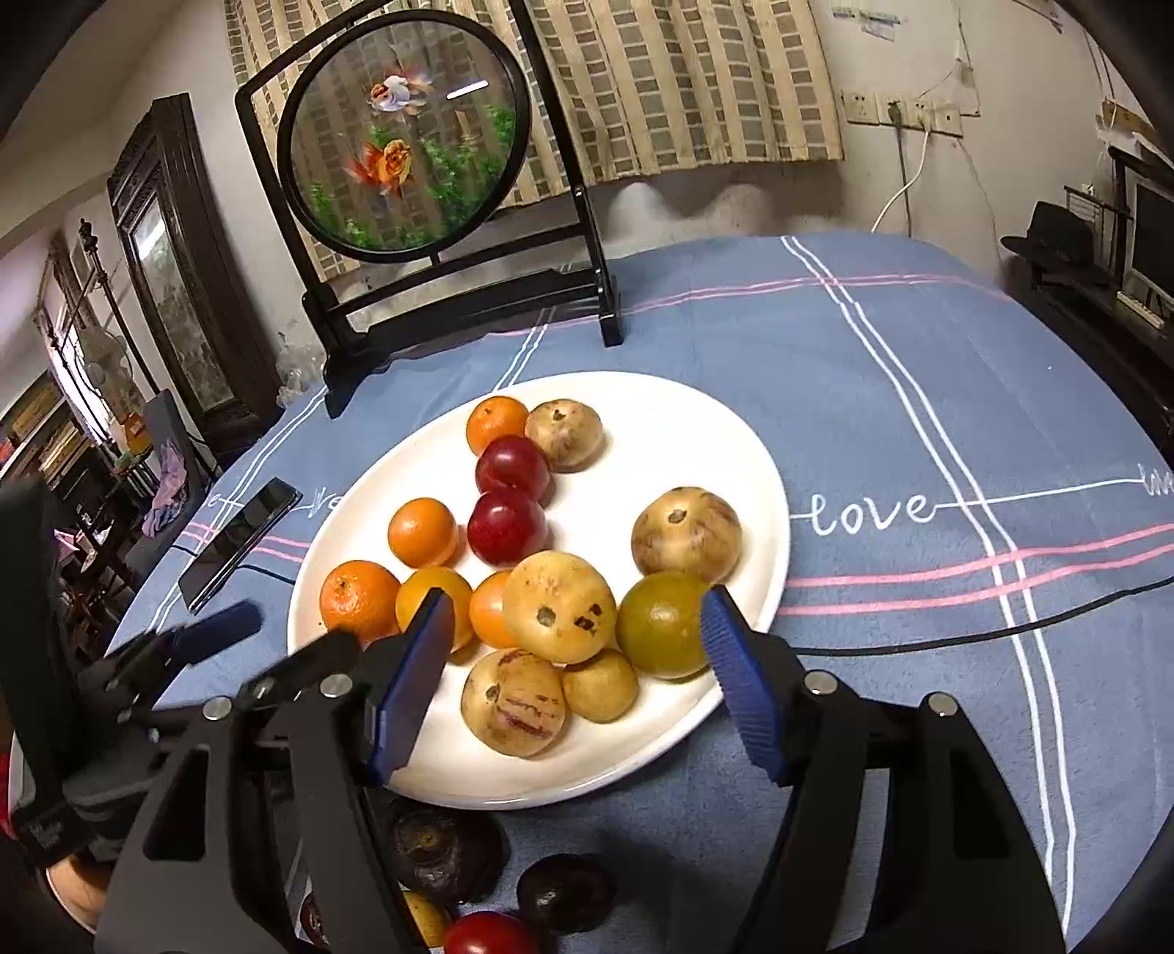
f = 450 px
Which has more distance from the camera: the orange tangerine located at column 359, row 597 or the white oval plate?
white oval plate
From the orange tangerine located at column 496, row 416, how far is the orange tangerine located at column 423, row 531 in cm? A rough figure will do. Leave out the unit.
9
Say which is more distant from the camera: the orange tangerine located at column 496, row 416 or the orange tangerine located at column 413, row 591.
orange tangerine located at column 496, row 416
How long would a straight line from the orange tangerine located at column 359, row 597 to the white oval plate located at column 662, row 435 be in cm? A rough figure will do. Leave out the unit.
18
